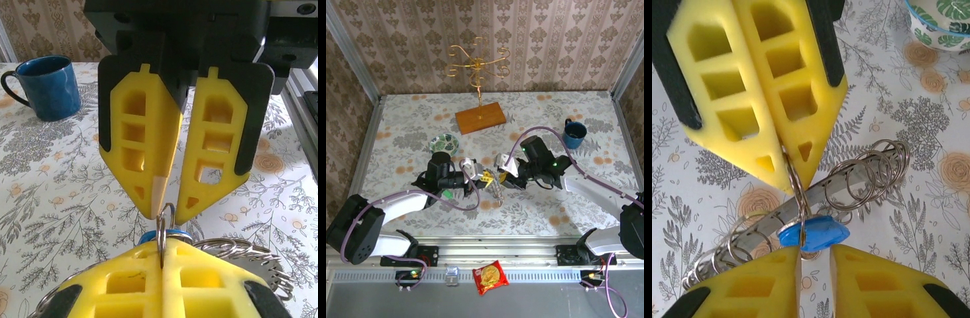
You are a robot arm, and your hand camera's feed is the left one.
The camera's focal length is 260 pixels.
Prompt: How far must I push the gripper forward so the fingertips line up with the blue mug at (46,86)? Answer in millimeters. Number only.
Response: 338

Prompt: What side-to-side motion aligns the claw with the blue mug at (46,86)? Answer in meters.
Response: left by 0.176

